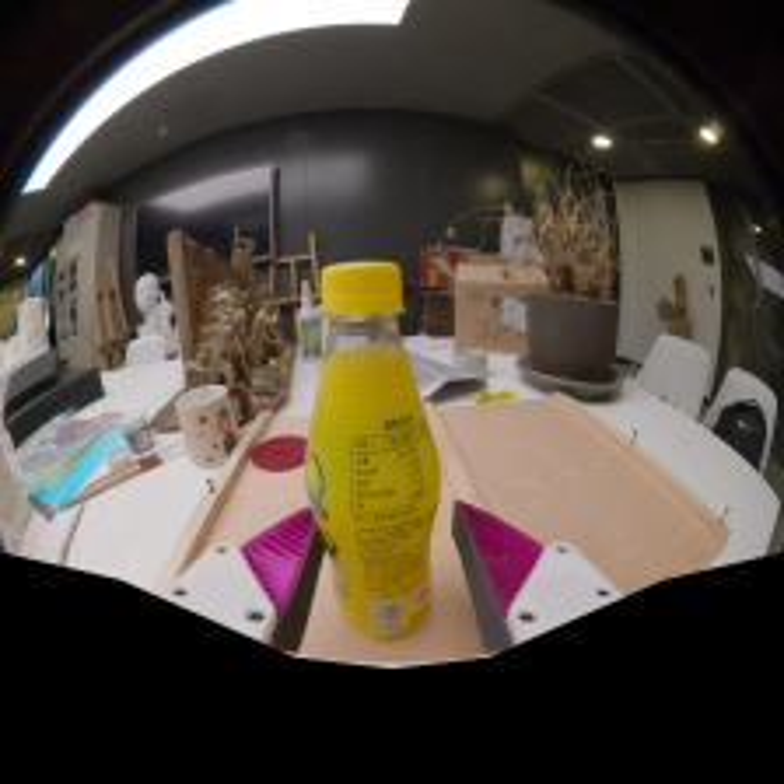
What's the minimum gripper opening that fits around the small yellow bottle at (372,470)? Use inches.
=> 2.1 inches
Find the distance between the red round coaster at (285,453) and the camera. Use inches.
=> 15.7 inches
